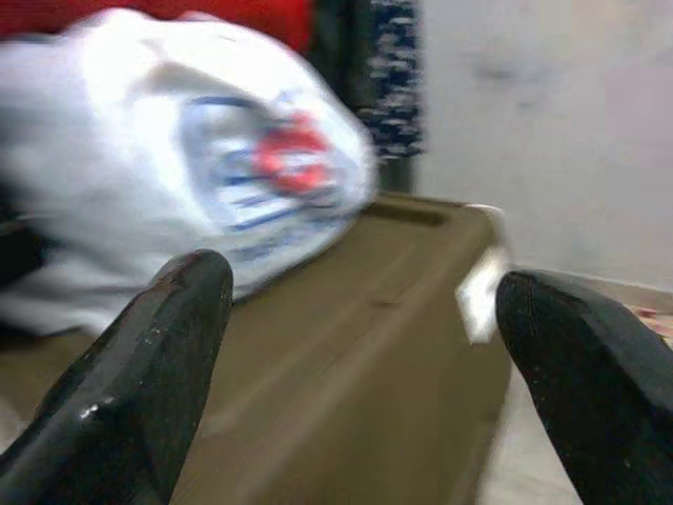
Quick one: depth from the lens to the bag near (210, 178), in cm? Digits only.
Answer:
30.7
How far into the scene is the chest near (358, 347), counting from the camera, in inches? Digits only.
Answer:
10.3
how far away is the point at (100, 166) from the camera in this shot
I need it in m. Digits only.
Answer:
0.263
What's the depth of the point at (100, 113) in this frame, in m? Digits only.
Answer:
0.271
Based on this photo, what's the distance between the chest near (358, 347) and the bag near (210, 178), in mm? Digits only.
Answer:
158
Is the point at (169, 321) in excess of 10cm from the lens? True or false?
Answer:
False
